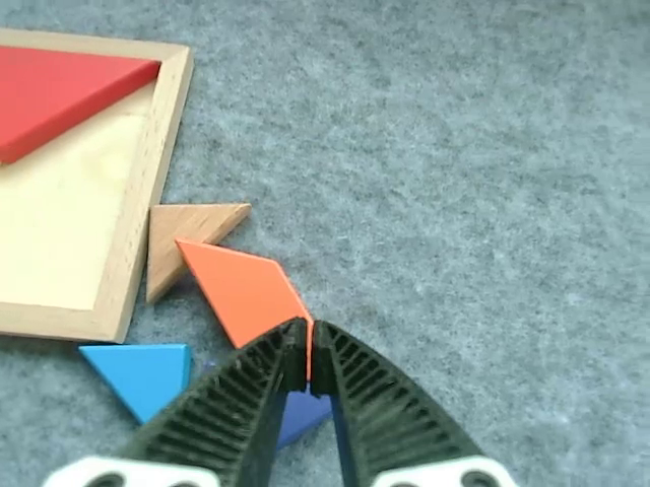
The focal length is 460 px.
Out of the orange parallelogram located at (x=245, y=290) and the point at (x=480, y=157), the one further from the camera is the point at (x=480, y=157).
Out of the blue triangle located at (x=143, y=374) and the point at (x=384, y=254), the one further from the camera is the point at (x=384, y=254).
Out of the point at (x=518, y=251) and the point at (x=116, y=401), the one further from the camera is the point at (x=518, y=251).
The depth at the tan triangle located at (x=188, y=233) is 15.9cm.
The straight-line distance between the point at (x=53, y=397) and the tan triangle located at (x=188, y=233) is 6.7cm.
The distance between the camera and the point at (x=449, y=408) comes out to 15.2cm.
